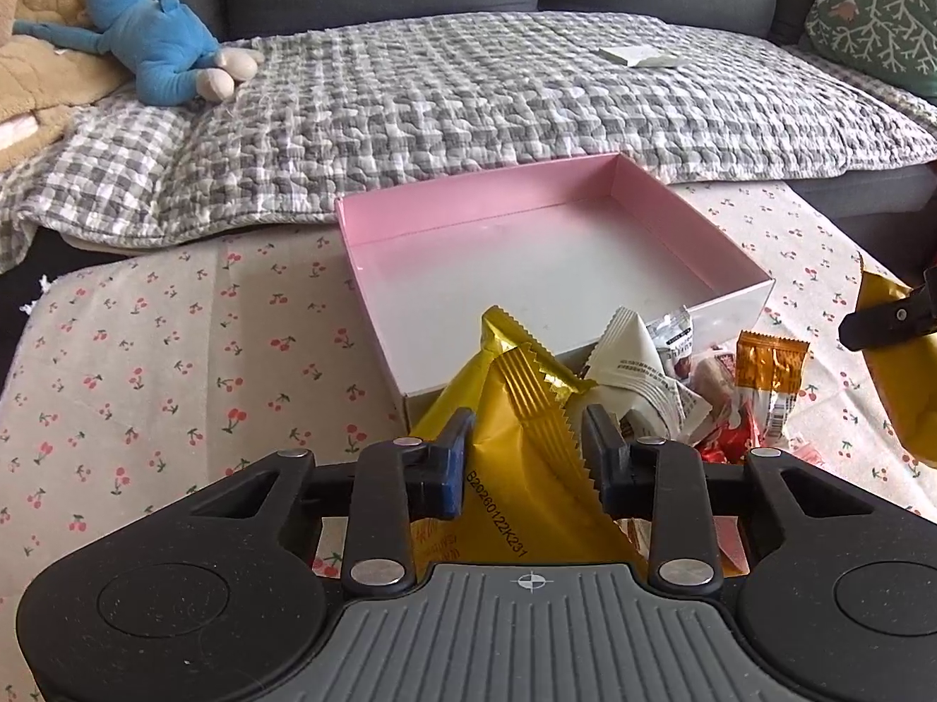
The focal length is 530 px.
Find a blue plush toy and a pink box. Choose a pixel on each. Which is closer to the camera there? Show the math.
Blue plush toy: at (157, 37), depth ≈ 49.7 cm
Pink box: at (569, 241), depth ≈ 42.2 cm
Depths: 42.2 < 49.7
Closer to the camera: pink box
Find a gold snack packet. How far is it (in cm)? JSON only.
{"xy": [914, 375], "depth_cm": 18.8}
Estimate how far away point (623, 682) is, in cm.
4.0
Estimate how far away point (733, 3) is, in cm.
95.2
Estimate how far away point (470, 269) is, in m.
0.384
